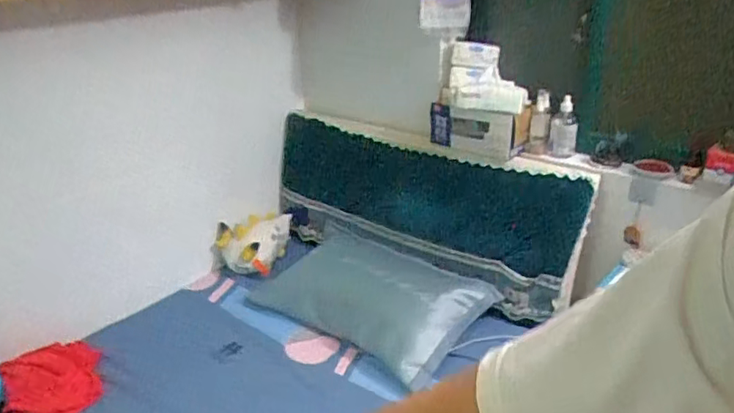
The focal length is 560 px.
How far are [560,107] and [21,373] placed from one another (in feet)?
5.783

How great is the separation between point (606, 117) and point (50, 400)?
1782mm

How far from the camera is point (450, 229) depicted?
1853mm

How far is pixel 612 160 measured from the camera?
1620 millimetres

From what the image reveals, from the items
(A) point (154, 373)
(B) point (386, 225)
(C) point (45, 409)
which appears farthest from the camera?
(B) point (386, 225)

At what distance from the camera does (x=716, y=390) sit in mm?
266

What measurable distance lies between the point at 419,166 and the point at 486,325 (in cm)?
54.3

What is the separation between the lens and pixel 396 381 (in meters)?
1.617

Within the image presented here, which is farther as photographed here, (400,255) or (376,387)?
(400,255)

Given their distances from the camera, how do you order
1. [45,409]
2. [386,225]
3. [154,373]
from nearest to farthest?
1. [45,409]
2. [154,373]
3. [386,225]

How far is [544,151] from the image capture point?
1742 millimetres

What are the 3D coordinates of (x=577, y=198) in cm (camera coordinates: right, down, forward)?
(61.6, -2.2, 164.1)

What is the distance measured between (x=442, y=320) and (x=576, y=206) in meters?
0.526

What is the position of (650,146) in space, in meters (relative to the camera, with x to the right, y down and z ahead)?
(0.810, -0.171, 1.606)

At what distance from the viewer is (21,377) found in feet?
5.200

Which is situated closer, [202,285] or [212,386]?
[212,386]

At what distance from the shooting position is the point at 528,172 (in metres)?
1.723

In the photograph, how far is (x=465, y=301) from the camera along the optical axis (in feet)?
5.804

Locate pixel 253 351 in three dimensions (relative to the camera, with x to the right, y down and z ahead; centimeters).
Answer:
(-38.8, 49.5, 191.2)

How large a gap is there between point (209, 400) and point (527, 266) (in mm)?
1129

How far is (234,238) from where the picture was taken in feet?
6.827

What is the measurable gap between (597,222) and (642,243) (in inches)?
7.10

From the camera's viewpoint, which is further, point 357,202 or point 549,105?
point 357,202
